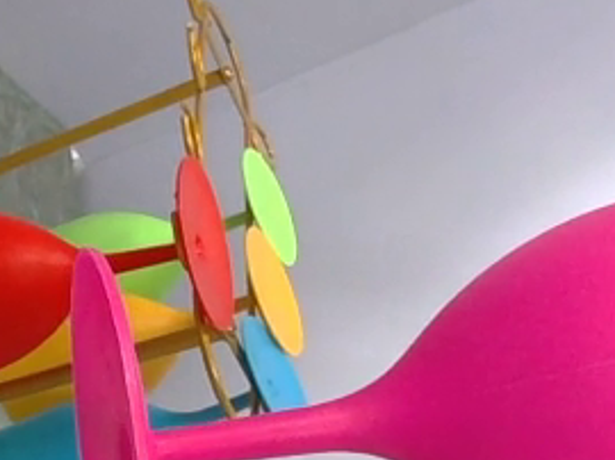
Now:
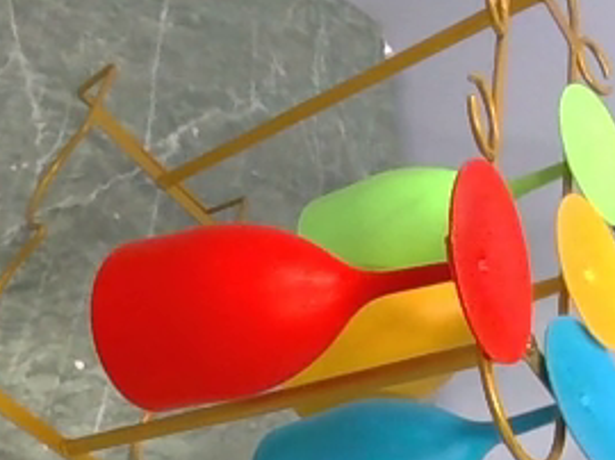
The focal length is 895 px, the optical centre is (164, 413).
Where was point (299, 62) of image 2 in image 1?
out of view
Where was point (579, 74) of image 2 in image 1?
[254, 145]
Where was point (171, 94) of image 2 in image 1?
out of view
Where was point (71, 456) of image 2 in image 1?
out of view
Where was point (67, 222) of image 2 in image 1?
out of view
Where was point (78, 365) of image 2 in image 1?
out of view
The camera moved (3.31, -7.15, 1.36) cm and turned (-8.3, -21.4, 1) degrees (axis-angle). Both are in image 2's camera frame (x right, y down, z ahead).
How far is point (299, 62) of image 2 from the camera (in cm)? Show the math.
In image 1: out of view, so can't triangulate
Depth by eye: about 91.0 cm
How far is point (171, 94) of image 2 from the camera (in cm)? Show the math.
In image 1: out of view, so can't triangulate
Depth by eye: about 75.9 cm
